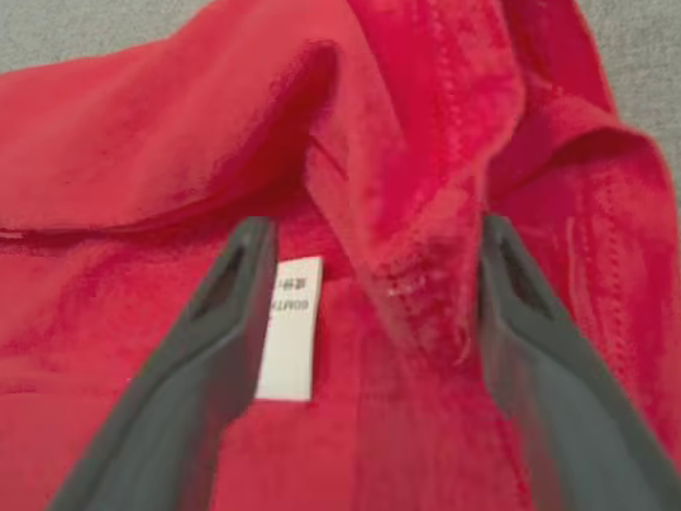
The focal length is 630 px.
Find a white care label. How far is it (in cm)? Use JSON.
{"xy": [295, 297], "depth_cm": 13.9}
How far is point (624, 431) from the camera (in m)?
0.07
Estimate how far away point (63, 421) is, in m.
0.15
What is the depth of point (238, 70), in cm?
13.7
